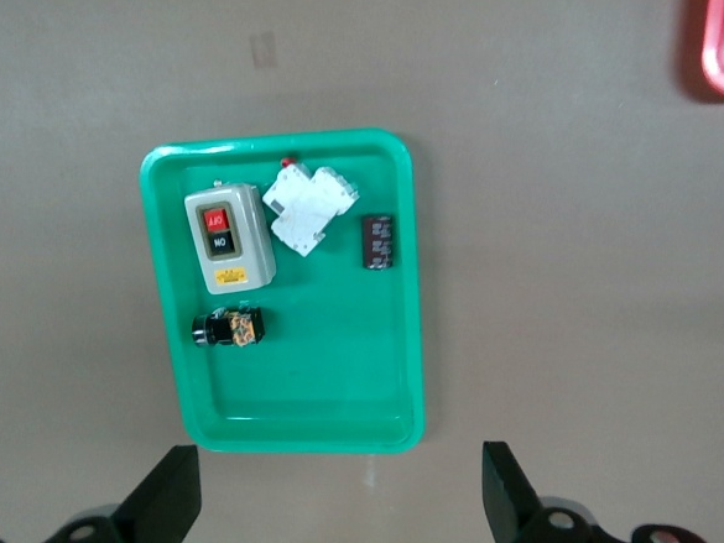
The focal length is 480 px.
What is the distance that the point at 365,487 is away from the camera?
0.558 metres

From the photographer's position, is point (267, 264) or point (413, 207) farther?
point (267, 264)

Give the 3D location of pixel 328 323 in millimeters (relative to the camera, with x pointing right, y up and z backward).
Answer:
(-35, -55, -507)

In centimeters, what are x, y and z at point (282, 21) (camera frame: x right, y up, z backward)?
(-7.2, 22.8, -43.6)

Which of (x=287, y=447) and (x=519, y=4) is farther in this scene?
(x=287, y=447)

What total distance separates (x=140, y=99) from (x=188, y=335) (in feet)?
0.794

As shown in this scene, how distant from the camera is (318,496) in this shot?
1.869 feet

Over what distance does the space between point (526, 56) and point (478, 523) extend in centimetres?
50.2

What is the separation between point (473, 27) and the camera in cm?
41.6

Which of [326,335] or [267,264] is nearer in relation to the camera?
[267,264]

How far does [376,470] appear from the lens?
0.549 metres

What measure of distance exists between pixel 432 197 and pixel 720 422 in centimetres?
37.9

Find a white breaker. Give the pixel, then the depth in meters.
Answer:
[310, 205], 0.442 meters

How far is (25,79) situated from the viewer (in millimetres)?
482

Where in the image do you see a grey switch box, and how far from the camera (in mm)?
(228, 236), 443 mm

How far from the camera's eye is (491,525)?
0.136 meters

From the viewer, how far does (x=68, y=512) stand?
2.057ft

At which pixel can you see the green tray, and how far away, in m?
(383, 379), 0.515 m

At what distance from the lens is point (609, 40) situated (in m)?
0.405

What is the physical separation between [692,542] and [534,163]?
1.286ft
